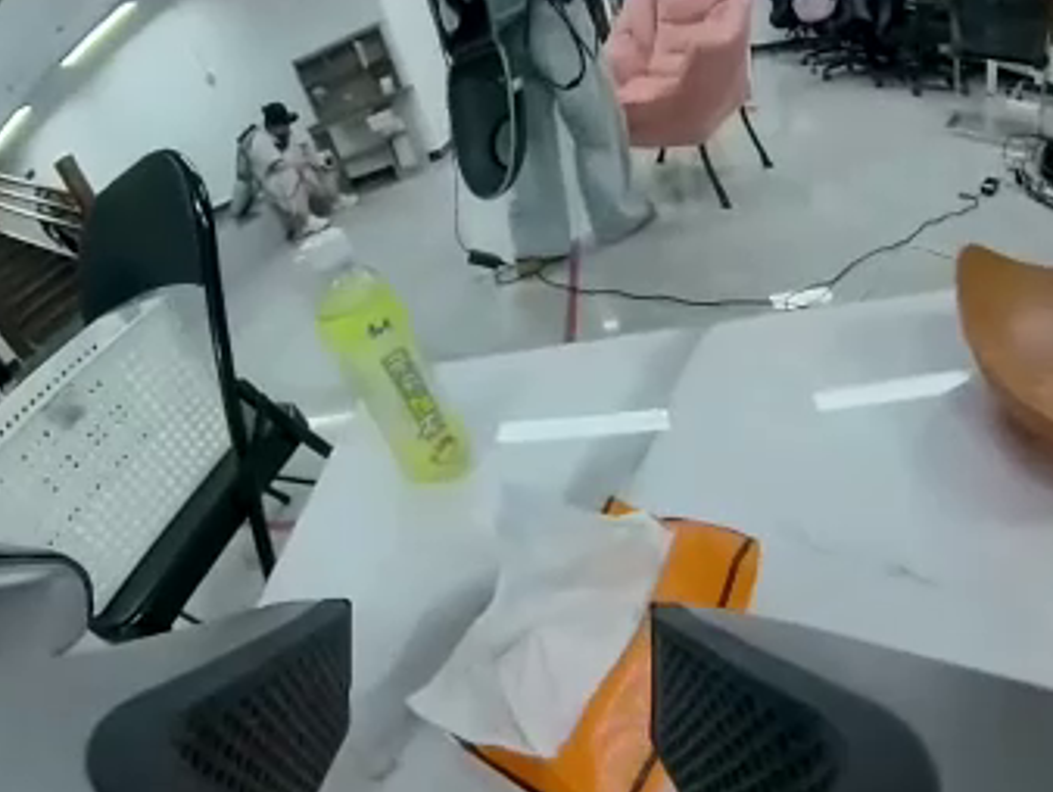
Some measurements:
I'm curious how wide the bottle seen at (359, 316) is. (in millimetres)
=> 52
